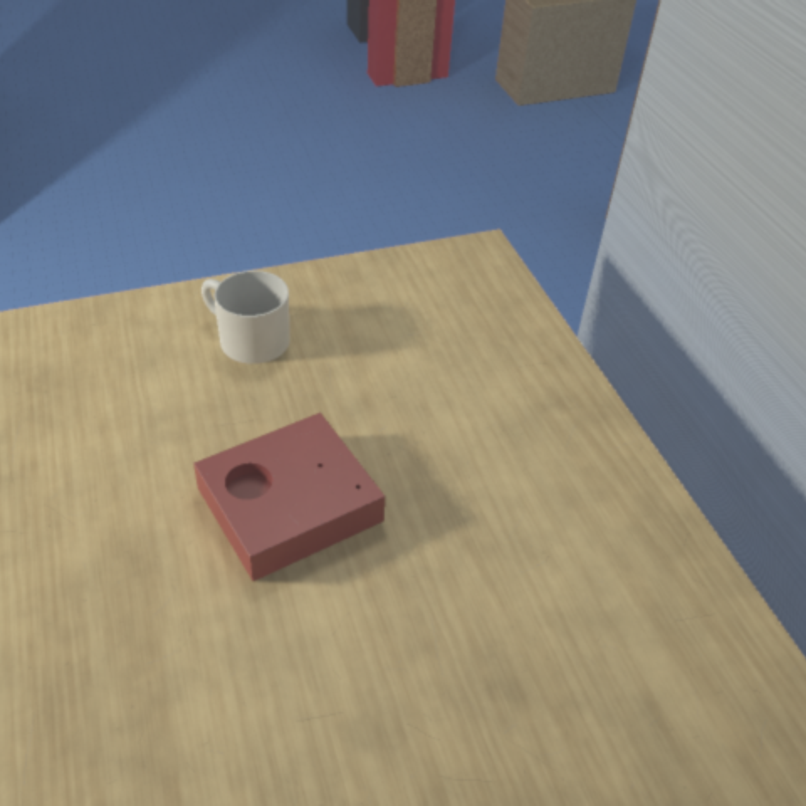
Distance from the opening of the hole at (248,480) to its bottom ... 15 mm
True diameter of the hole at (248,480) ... 42 mm
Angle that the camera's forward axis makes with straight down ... 45°
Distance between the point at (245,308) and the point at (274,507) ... 295 mm
